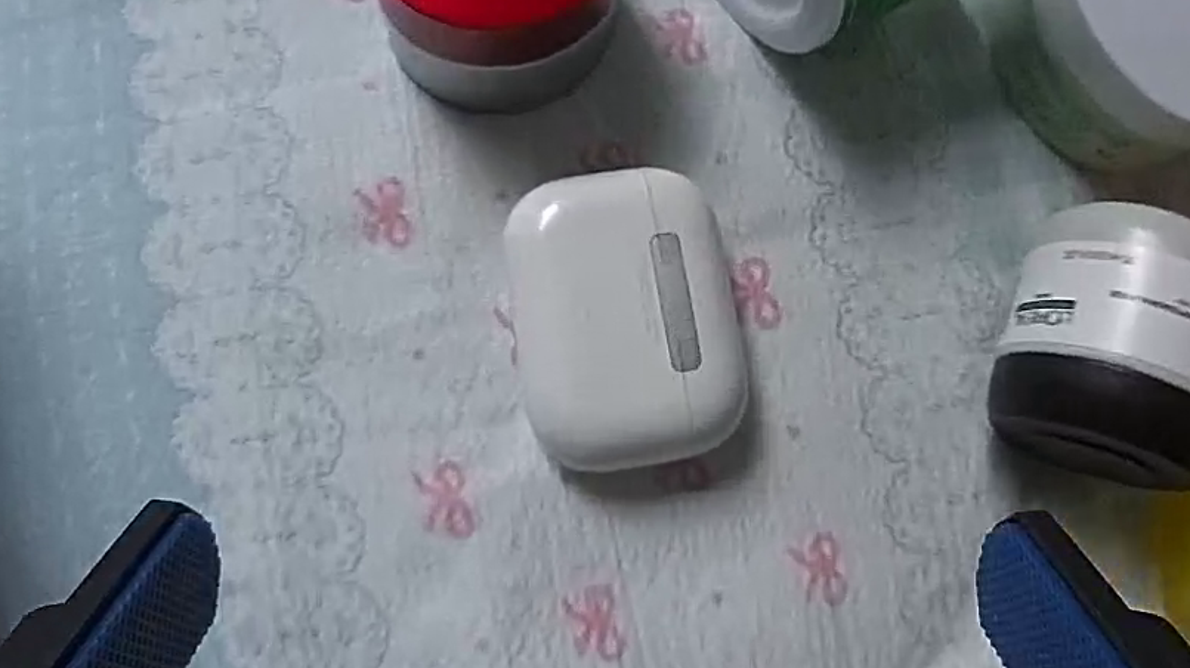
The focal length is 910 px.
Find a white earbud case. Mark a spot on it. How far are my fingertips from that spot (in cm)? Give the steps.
Where the fingertips would meet: pixel (599, 494), depth ≈ 13.1 cm
White earbud case: pixel (621, 281), depth ≈ 16.7 cm
Forward = object depth − fingertip depth = 16.7 − 13.1 = 3.6 cm
Right of the fingertips ≈ 0.4 cm
Down from the fingertips ≈ -3.0 cm
Straight-line distance = √(forward² + right² + down²) = √(3.6² + 0.4² + (-3.0)²) = 4.7 cm
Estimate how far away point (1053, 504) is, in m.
0.176
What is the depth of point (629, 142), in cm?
18.9
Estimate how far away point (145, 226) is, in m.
0.178
